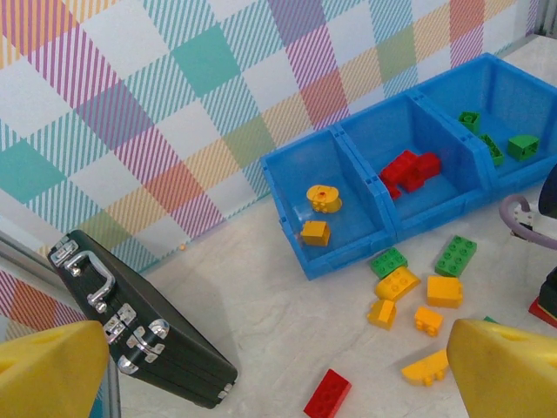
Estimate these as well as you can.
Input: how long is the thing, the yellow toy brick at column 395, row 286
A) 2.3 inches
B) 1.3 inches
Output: A) 2.3 inches
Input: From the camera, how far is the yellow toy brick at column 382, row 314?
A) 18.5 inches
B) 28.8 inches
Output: A) 18.5 inches
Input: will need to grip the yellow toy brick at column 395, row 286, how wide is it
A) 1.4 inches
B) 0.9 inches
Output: A) 1.4 inches
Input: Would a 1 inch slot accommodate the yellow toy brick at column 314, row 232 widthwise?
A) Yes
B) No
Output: B) No
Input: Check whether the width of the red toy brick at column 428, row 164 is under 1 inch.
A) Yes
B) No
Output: B) No
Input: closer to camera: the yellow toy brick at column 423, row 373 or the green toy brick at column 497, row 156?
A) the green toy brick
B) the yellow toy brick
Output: B) the yellow toy brick
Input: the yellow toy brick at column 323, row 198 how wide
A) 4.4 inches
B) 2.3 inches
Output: B) 2.3 inches
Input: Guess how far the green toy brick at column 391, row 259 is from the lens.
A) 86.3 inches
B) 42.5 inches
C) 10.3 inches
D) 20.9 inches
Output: D) 20.9 inches
